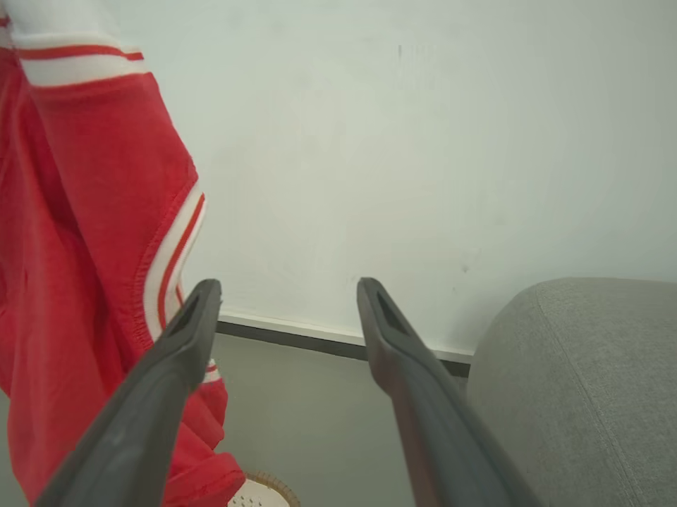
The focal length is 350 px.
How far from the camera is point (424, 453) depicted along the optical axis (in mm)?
61

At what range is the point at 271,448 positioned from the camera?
1.863 ft

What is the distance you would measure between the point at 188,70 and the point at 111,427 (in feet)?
2.155

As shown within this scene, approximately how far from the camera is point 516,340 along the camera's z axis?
1.398ft

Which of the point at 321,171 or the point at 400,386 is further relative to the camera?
the point at 321,171

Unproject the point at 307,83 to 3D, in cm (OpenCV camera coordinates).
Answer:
(-4.8, -26.5, 55.1)

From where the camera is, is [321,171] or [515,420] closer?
[515,420]

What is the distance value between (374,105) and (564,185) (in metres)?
0.306

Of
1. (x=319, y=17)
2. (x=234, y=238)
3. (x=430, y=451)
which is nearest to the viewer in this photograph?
(x=430, y=451)

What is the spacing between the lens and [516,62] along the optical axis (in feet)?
1.612

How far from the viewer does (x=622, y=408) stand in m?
0.283

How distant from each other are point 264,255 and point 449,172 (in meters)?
0.372

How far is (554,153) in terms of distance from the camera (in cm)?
52.7

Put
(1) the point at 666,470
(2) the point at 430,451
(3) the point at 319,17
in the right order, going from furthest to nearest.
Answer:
(3) the point at 319,17 → (1) the point at 666,470 → (2) the point at 430,451

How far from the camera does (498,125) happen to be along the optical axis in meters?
0.527

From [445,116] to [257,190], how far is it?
0.335m

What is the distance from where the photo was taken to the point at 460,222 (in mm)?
593

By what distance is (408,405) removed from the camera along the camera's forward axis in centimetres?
7.1

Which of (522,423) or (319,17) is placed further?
(319,17)

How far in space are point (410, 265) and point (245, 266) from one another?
337 millimetres

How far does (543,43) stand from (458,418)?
0.566 m

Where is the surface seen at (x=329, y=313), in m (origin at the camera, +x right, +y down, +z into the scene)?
(-0.018, 0.127, 0.722)

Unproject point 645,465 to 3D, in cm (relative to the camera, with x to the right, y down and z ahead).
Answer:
(22.0, 15.1, 24.1)
